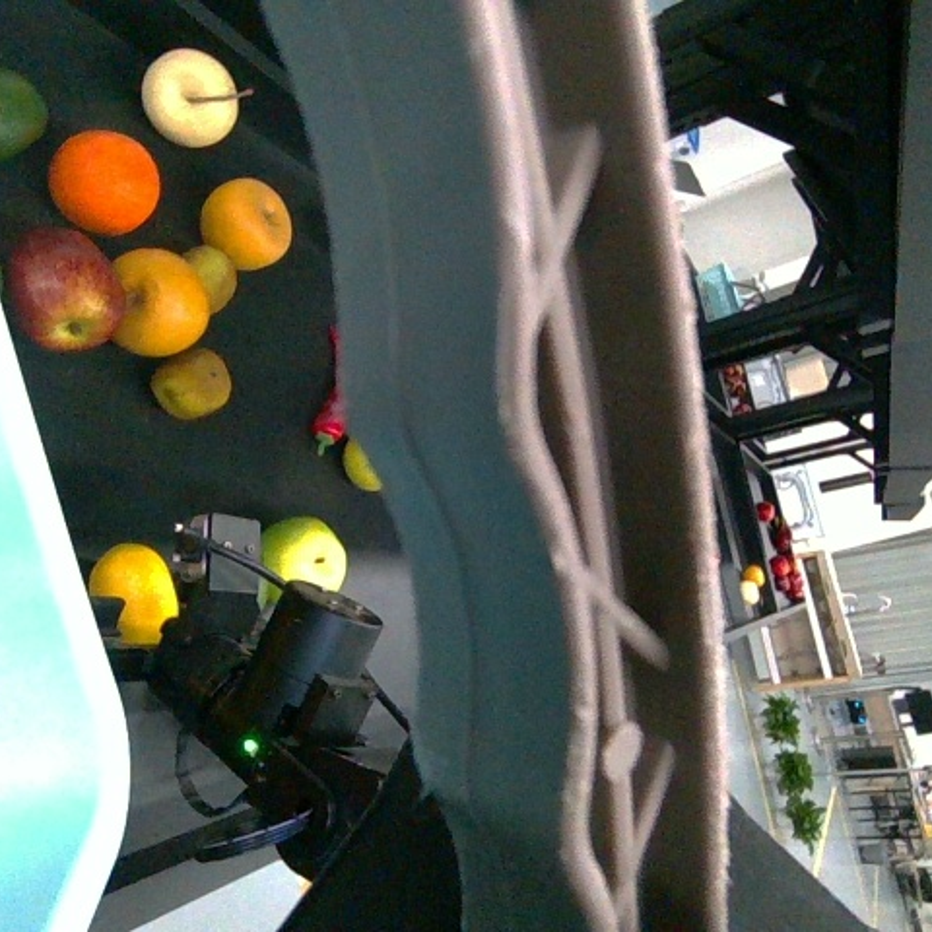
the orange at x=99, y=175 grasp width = 7.7 centimetres
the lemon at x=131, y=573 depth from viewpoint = 50.2 centimetres
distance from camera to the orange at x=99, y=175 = 55.7 centimetres
